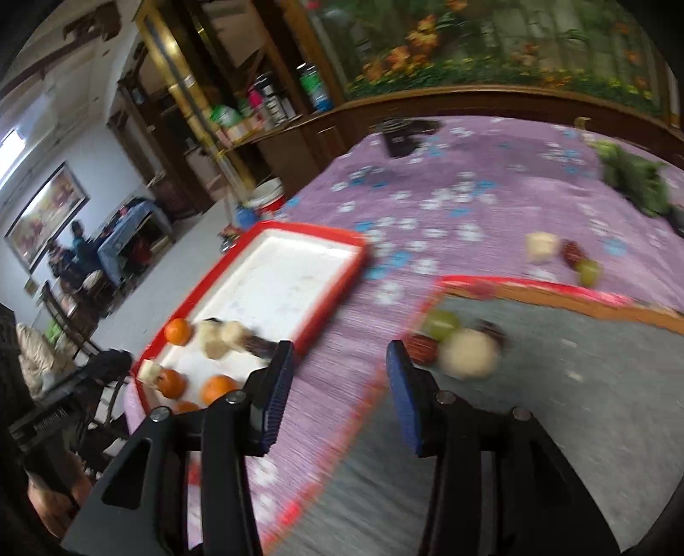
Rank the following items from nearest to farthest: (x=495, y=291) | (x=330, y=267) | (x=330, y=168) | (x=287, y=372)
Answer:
(x=287, y=372) < (x=495, y=291) < (x=330, y=267) < (x=330, y=168)

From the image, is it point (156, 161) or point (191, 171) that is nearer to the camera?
point (191, 171)

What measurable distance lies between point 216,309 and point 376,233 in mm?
224

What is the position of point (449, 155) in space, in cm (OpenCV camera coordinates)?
(18.4, -21.2, 37.4)

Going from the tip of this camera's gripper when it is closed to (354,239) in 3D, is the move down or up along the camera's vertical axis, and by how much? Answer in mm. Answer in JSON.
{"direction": "up", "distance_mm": 81}

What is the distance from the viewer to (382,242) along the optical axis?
286 mm

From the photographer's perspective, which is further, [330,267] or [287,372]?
[330,267]

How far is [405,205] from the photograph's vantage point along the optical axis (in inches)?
12.52

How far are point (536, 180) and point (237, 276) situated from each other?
16.40 inches

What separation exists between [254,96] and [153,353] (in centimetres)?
188.3

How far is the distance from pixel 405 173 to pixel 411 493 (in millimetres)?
400

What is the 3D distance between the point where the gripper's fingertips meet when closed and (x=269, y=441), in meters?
0.068

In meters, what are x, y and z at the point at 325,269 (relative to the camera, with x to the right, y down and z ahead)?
(-0.015, -0.014, 0.286)

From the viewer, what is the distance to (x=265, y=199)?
174.8 cm

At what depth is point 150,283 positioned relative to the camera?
8.049 feet

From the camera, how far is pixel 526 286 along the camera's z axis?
170 millimetres

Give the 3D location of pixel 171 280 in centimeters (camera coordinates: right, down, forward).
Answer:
(-165.4, -1.7, 221.9)

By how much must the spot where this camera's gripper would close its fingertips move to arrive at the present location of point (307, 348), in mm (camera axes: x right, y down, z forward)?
(-28, 19, 87)

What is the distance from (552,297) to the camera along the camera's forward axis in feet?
0.506

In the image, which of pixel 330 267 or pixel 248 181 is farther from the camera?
pixel 248 181

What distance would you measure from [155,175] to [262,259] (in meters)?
4.461

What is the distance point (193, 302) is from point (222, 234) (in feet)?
5.930

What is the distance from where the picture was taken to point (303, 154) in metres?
1.377

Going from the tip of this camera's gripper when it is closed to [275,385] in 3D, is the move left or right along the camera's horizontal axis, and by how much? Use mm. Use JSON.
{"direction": "left", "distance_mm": 23}

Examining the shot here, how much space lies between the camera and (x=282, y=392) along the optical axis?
0.290 ft

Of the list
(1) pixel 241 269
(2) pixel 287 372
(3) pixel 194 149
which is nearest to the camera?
(2) pixel 287 372

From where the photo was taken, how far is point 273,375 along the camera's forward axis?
8.9 centimetres
